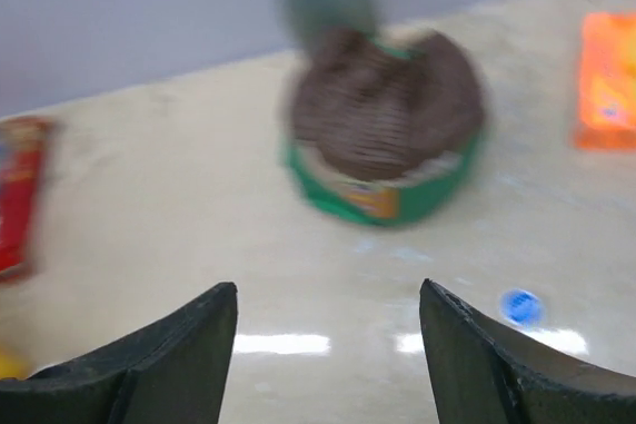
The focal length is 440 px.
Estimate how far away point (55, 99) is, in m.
0.64
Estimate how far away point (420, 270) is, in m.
0.39
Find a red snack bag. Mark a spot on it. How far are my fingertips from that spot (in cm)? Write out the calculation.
Where the fingertips would meet: at (325, 289), depth ≈ 14.9 cm
Red snack bag: at (3, 151), depth ≈ 54.9 cm
Forward = object depth - fingertip depth = 54.9 - 14.9 = 40.0 cm
Right of the fingertips ≈ -41.3 cm
Down from the fingertips ≈ -12.6 cm
Total distance = √(forward² + right² + down²) = √(40.0² + (-41.3)² + (-12.6)²) = 58.9 cm
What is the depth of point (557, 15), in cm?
41.1
